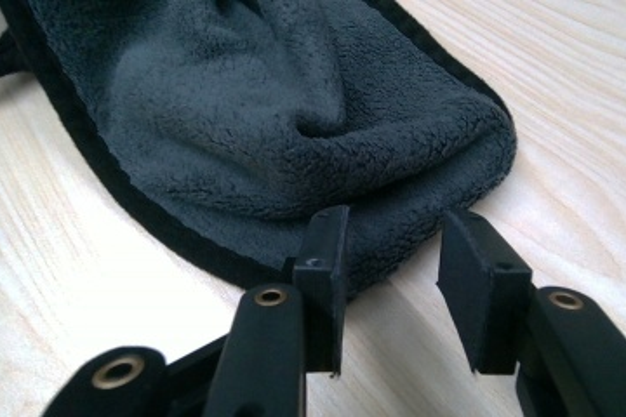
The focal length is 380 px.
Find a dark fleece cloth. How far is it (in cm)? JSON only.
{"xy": [256, 112], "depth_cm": 10.0}
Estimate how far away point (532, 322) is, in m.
0.066
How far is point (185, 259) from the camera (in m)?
0.129
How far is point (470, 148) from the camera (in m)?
0.128
